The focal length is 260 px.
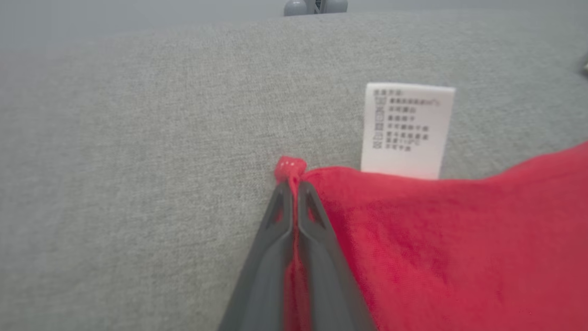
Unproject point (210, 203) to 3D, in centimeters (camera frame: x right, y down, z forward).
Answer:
(-3.2, 1.5, 9.9)

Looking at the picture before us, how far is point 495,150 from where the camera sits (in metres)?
0.127

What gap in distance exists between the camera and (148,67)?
0.143 metres

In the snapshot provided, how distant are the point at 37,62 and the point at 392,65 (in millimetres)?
208

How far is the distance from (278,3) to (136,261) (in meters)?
0.471

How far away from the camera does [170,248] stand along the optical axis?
89 millimetres

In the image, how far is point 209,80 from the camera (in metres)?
0.139

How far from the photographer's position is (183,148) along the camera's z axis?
0.112m

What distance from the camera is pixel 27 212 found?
9.1cm

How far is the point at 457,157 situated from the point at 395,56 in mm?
87

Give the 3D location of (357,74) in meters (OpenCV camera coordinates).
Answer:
(0.038, -0.055, 0.153)

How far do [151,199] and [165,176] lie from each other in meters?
0.011

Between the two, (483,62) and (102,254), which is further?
(483,62)

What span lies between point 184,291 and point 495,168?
5.66 inches

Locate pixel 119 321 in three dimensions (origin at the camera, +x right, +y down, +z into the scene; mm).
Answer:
(-53, 48, 76)

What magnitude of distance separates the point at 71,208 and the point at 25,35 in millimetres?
500

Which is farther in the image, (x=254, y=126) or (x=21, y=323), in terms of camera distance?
(x=254, y=126)

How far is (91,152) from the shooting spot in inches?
4.24

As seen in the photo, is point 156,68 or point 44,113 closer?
point 44,113

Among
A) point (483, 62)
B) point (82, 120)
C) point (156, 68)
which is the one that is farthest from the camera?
point (483, 62)

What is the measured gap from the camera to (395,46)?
179 millimetres

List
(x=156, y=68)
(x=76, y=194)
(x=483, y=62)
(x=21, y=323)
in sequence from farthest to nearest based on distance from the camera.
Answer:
1. (x=483, y=62)
2. (x=156, y=68)
3. (x=76, y=194)
4. (x=21, y=323)

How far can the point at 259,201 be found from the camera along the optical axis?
10.1 cm
